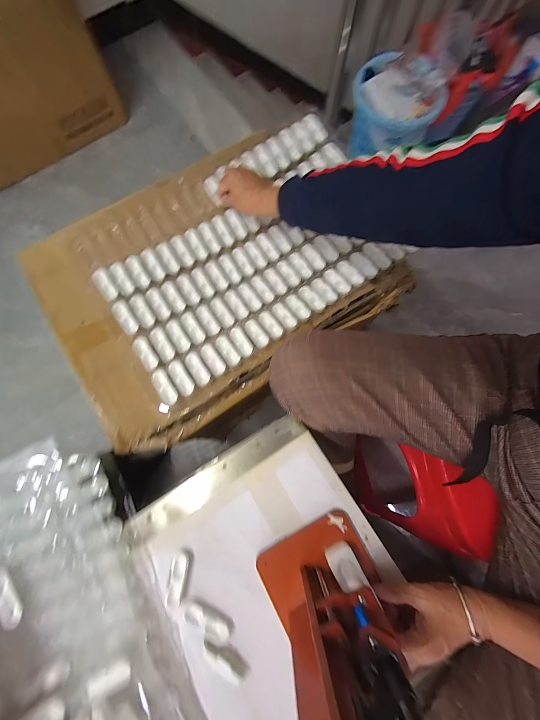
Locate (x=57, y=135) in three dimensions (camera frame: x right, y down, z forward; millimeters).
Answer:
(-846, -893, 1112)

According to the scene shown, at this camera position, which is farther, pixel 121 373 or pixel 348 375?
pixel 121 373

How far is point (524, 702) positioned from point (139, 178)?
5.253 feet

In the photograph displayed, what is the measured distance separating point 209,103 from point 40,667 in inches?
64.98

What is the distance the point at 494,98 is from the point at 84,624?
179.6 centimetres

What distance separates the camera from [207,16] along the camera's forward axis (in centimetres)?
147.3

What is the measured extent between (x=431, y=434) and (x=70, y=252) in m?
0.675

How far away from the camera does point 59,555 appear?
373 millimetres

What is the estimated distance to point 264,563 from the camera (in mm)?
379

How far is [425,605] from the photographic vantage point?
0.330m

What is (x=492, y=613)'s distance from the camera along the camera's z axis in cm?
31.1

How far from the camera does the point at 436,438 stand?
14.96 inches

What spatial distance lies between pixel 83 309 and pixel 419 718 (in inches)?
25.79

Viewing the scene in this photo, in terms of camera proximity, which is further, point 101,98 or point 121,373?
point 101,98

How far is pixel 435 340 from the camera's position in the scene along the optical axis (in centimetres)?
40.3

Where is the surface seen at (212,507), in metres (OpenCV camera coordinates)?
(-0.083, 0.211, 0.403)

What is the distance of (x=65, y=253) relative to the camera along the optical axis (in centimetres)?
51.5

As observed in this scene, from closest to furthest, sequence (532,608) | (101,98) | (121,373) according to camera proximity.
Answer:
(532,608) < (121,373) < (101,98)

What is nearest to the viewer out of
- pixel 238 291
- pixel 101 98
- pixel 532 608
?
pixel 532 608

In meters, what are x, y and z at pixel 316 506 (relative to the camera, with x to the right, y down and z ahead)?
(0.067, 0.213, 0.407)

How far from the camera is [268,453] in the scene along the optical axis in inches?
16.38

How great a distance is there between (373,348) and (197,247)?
0.406m
